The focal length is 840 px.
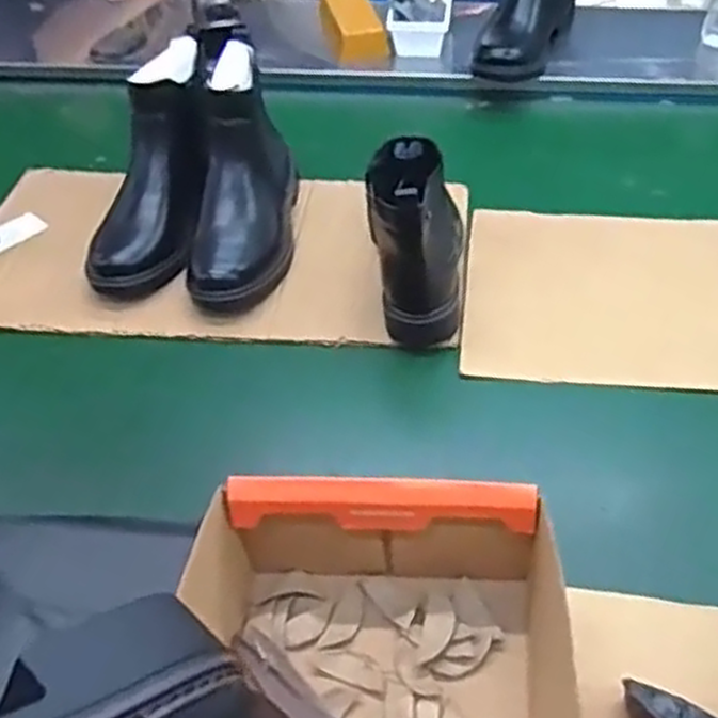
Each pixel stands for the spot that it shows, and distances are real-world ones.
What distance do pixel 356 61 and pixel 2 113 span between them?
0.48 metres

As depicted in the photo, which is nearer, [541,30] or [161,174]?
[161,174]

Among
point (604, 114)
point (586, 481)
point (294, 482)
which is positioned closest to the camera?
point (294, 482)

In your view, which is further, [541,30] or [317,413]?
[541,30]

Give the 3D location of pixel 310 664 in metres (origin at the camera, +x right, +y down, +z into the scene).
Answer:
(-0.028, 0.195, 0.557)

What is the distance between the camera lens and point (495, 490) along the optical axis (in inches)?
19.85

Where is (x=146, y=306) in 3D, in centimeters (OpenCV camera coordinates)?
(-20.5, -5.3, 85.1)

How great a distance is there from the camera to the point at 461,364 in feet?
2.51

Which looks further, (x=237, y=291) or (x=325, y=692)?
(x=237, y=291)

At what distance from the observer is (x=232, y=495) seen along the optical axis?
1.717ft

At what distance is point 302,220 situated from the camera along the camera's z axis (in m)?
0.93

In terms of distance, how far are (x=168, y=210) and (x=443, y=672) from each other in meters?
0.53

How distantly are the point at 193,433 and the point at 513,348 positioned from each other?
0.995ft

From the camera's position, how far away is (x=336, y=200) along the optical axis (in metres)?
0.94

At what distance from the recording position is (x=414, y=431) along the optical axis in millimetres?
770

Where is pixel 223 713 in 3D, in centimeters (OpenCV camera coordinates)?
(-4.1, 11.1, 27.7)

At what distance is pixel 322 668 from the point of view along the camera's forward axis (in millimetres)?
554

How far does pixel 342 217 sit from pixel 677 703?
587 mm

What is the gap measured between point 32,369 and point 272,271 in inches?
9.28

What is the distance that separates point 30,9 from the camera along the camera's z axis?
4.749 ft

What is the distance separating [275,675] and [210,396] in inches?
12.63

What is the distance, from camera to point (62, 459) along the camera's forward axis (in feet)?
2.52

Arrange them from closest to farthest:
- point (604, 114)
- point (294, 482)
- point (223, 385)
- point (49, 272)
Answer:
point (294, 482), point (223, 385), point (49, 272), point (604, 114)
